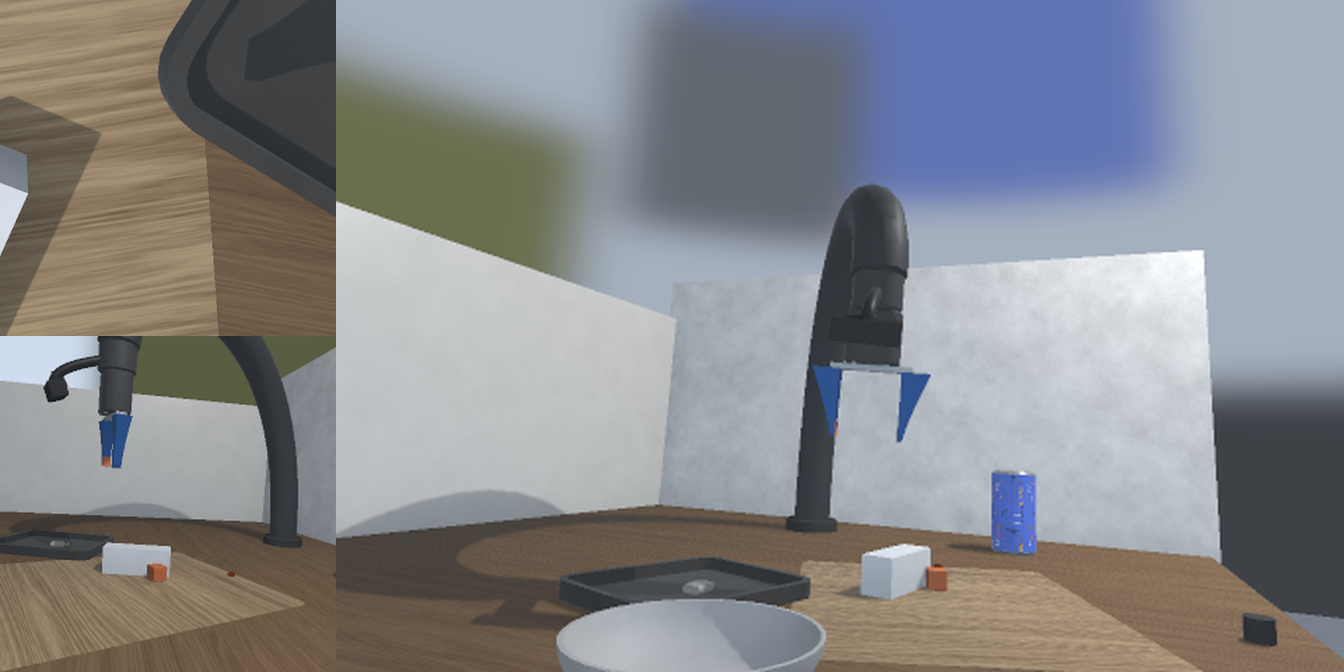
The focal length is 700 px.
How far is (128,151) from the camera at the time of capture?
25.6 centimetres

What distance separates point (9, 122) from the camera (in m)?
0.244

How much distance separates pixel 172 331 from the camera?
28.6cm

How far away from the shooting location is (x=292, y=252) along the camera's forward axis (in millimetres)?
285

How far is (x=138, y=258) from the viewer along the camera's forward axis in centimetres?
27.2

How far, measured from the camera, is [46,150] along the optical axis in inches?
9.84

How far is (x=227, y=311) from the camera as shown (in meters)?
0.288
